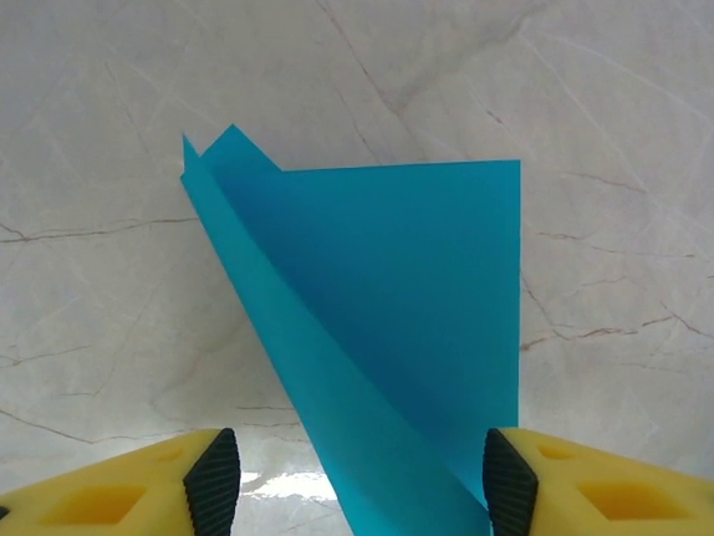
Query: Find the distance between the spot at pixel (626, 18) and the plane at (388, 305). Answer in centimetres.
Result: ~9.8 centimetres
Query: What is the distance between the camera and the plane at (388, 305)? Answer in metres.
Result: ~0.124 metres
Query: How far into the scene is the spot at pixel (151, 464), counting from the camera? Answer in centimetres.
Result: ~7.4 centimetres
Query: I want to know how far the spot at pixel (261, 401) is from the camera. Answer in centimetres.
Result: ~12.3 centimetres
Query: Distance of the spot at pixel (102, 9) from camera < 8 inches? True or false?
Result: true
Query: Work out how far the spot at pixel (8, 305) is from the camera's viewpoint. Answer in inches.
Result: ~4.5 inches
